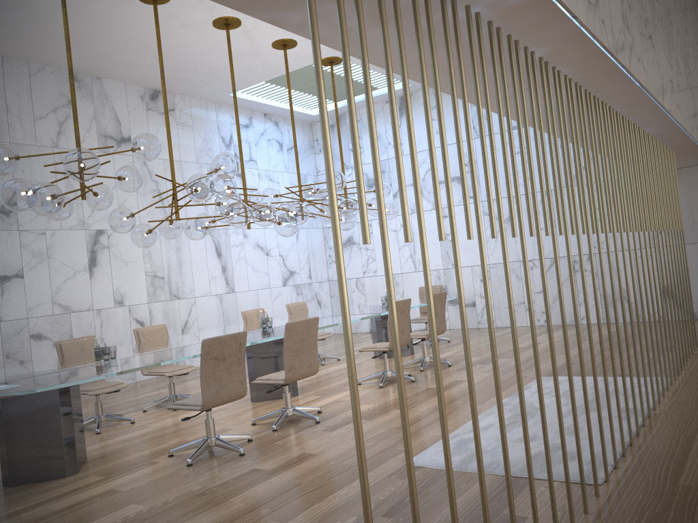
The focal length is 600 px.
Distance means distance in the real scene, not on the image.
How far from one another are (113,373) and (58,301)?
5049 mm

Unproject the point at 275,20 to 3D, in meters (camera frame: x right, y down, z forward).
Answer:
(-0.31, -1.03, 2.59)

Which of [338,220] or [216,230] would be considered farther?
[216,230]

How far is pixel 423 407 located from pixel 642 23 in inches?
150

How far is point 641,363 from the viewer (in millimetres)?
6843

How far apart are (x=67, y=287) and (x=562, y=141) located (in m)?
7.85

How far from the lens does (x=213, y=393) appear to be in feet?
16.1

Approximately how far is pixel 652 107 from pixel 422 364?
4.25m

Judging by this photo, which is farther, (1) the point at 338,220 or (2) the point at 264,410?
(2) the point at 264,410

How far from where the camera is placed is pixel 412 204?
12.8 m

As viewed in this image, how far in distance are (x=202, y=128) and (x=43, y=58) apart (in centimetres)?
319

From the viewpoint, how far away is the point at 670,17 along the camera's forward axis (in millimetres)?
6218

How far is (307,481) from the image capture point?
13.6 ft

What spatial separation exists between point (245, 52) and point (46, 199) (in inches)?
213

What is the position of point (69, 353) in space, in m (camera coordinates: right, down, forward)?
(-3.11, 1.03, 6.71)

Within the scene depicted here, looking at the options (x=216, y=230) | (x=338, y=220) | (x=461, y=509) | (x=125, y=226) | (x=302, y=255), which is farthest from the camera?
(x=302, y=255)

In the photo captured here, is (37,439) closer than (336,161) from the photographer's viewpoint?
Yes

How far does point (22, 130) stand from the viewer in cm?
872

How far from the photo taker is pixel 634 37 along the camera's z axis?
424 centimetres

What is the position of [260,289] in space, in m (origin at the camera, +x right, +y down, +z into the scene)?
(-1.80, 0.58, 12.36)

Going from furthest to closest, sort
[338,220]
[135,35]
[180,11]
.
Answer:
1. [135,35]
2. [180,11]
3. [338,220]

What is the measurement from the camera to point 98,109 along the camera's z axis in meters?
9.76

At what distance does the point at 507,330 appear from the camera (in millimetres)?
11214
